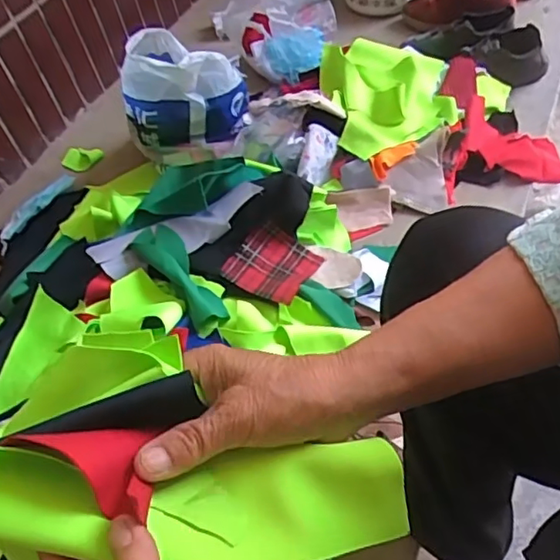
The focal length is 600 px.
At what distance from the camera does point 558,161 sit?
3.639 feet

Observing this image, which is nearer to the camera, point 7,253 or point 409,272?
point 409,272

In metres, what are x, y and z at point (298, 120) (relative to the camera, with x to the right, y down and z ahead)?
(0.035, -0.304, 1.134)

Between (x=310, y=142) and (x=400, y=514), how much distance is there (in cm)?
83.7

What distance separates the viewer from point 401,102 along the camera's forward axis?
1.132 meters

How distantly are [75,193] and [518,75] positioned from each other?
961mm

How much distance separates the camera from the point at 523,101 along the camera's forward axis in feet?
4.049

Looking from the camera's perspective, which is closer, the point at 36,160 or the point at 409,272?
the point at 409,272

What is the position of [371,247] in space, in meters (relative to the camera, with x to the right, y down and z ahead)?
(0.155, -0.054, 1.010)

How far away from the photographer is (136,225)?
3.087 feet

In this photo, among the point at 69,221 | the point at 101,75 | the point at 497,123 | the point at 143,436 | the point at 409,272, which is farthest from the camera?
the point at 101,75

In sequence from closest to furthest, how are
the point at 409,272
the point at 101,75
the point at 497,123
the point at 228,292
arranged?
the point at 409,272
the point at 228,292
the point at 497,123
the point at 101,75

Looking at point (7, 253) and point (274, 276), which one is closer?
point (274, 276)

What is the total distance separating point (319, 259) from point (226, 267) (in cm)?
15.1

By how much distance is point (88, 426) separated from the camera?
0.969ft

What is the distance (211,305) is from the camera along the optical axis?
0.870 metres

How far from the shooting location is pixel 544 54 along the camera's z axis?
1209mm

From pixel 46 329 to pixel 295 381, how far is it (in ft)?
2.208

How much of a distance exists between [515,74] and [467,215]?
98.9 centimetres

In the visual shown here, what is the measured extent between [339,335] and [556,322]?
19.84 inches

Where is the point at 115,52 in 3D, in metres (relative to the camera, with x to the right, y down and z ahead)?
(-0.402, -0.555, 1.454)

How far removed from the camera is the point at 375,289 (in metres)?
0.942

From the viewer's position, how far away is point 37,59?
124.4 centimetres
